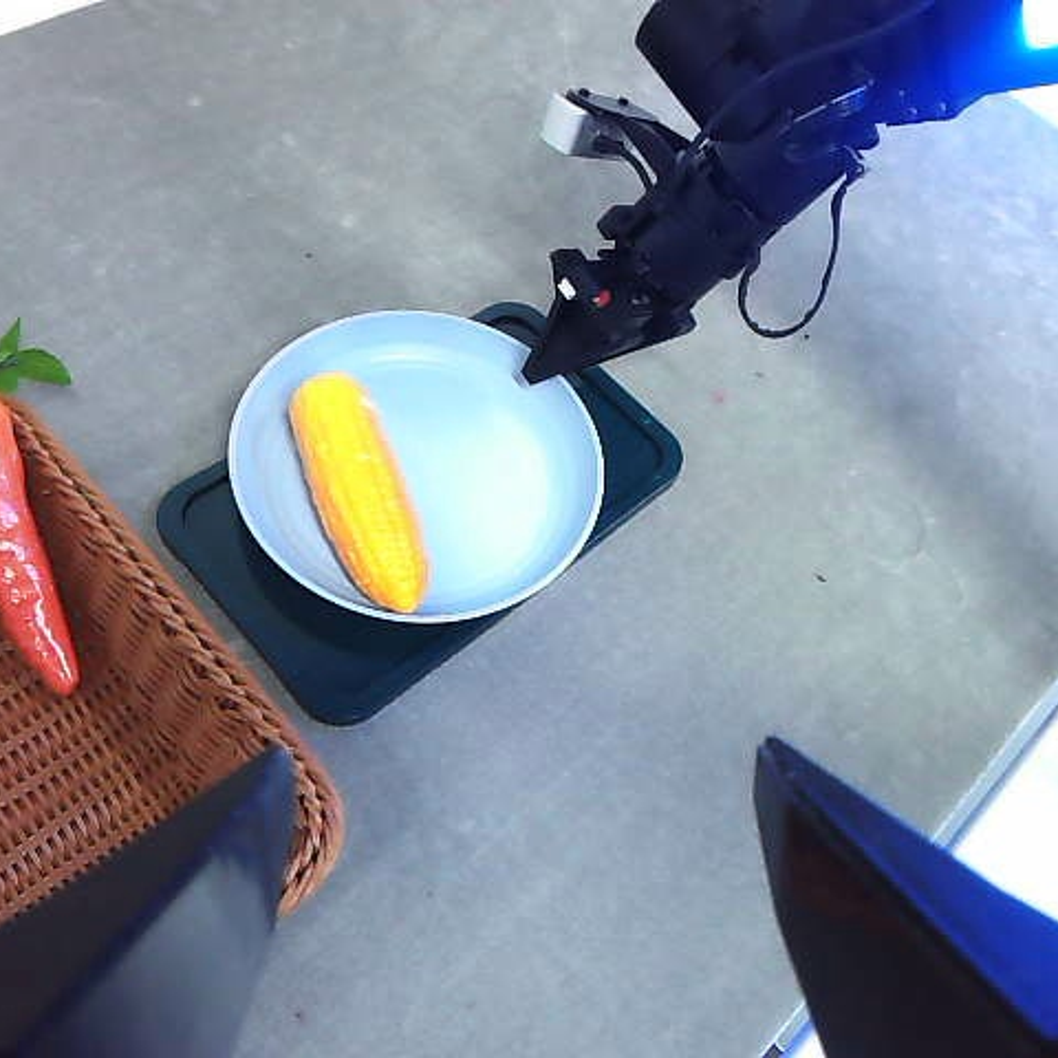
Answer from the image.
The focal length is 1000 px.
<question>How far should the jaws open to grab the corn? Roughly is fine.</question>
<answer>48 millimeters</answer>
<question>How long would a straight line from the flat black tray at (303, 664) to the carrot at (1, 532) be? Roughly is fine.</question>
<answer>149 millimeters</answer>
<question>Report the depth value at the light-blue plate. Roughly is fine.</question>
<answer>583 millimeters</answer>
